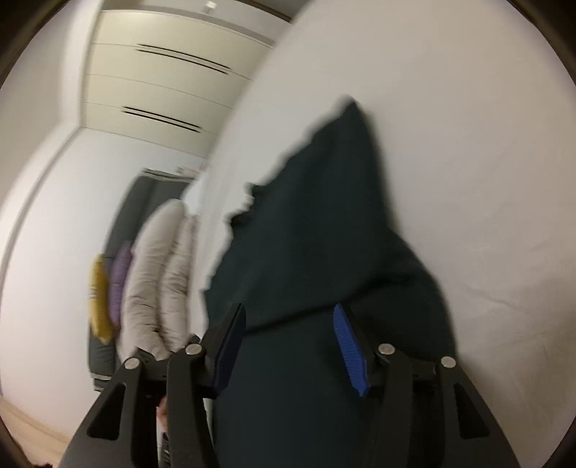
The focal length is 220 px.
What's the z-distance of pixel (x=405, y=223) from the camera? Answer in centimetres.
=> 11.4 cm
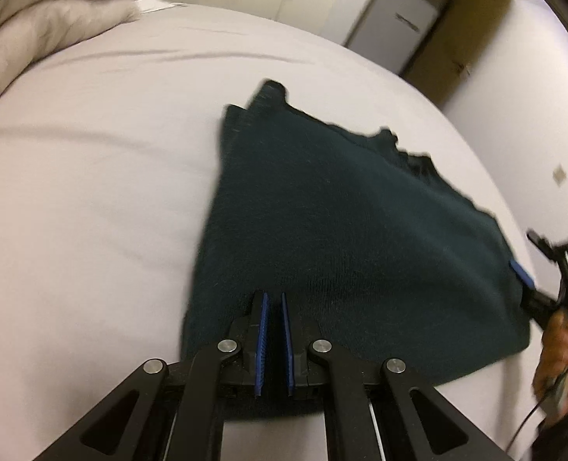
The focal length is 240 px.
What's the z-distance of pixel (x=283, y=427) from the camera? Answer in centimetres.
=> 9.6 cm
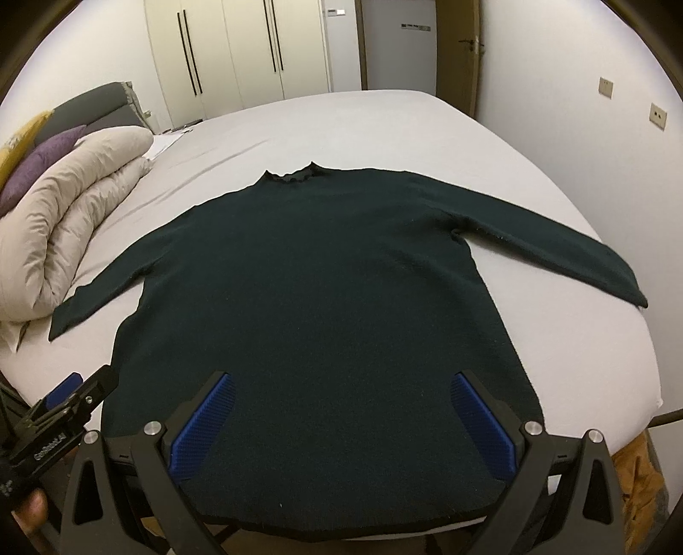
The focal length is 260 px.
What's the z-distance of pixel (x=270, y=237) from the camera? Answer in centimetres.
=> 34.3 cm
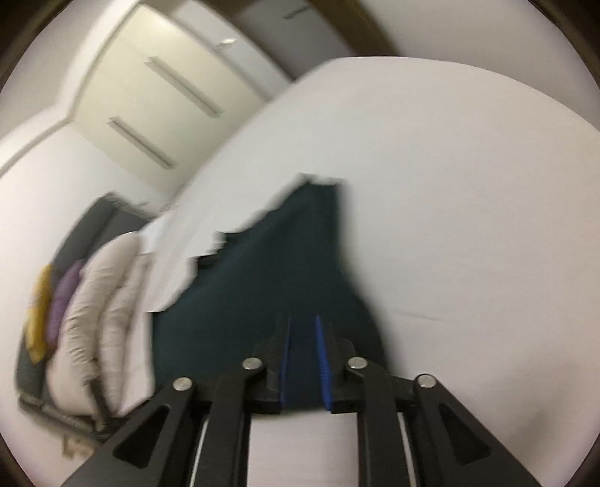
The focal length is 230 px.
What's the z-distance of pixel (x=414, y=199) from the camera? Answer in centimetres.
=> 18.0 cm
